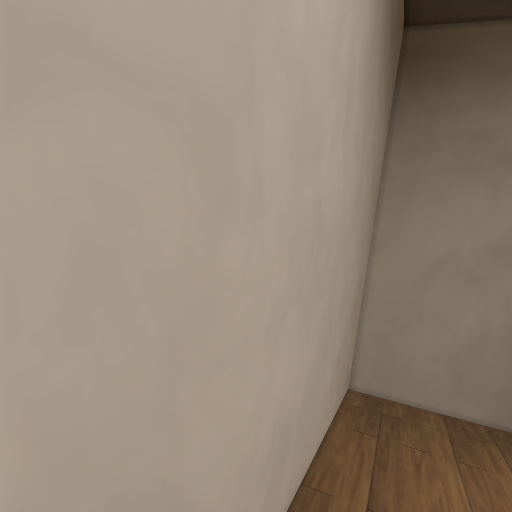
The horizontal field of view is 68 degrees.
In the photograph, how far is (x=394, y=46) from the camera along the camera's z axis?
265.2cm

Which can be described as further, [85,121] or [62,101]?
[85,121]

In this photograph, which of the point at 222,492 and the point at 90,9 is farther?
the point at 222,492

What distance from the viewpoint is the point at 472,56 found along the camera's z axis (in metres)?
2.91

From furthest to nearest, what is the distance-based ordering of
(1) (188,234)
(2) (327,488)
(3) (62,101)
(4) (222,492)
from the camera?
1. (2) (327,488)
2. (4) (222,492)
3. (1) (188,234)
4. (3) (62,101)

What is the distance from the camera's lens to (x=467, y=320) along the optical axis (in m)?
2.81

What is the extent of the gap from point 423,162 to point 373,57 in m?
1.39

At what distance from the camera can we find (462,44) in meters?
2.94

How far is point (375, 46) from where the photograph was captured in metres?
1.84

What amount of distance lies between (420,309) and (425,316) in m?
0.06

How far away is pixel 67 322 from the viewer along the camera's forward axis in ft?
1.15

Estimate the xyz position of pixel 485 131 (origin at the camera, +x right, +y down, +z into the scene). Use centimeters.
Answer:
(172.5, -93.6, 284.4)

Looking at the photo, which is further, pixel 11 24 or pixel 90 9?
pixel 90 9

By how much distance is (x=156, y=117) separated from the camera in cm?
42.6

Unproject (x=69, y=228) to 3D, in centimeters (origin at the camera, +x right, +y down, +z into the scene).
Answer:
(-16.7, -2.5, 33.8)

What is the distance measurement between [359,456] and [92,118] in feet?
6.95

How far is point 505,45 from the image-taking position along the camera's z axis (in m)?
2.83

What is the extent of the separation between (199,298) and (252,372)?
0.35 metres

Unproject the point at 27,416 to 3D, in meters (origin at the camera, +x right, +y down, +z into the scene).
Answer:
(-0.197, 0.138, 0.325)

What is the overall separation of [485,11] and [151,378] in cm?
354.0

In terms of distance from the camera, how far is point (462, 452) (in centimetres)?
221.5

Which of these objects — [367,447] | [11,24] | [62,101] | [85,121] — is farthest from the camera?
[367,447]

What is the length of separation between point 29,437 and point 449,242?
3065 millimetres
